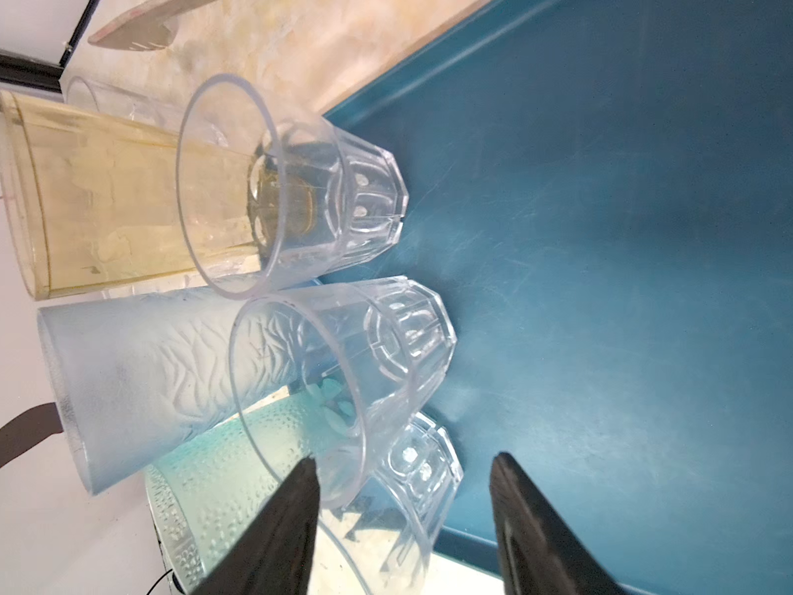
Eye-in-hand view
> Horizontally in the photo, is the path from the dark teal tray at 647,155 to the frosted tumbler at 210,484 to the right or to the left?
Left
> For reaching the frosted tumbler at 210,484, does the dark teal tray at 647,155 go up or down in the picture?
Down
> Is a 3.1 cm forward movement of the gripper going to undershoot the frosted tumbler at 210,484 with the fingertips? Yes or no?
Yes
